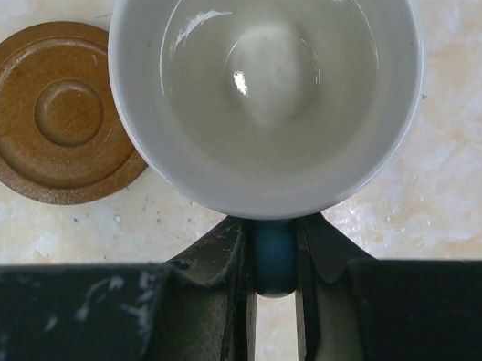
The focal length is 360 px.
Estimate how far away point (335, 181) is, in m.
0.101
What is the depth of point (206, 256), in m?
0.078
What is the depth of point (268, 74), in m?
0.140
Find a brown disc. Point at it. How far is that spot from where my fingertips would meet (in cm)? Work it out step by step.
Where the fingertips would meet: at (279, 193), depth ≈ 14.9 cm
Brown disc: at (66, 151), depth ≈ 21.3 cm
Forward = object depth − fingertip depth = 21.3 − 14.9 = 6.4 cm
Right of the fingertips ≈ -13.0 cm
Down from the fingertips ≈ -1.6 cm
Total distance = √(forward² + right² + down²) = √(6.4² + (-13.0)² + (-1.6)²) = 14.6 cm
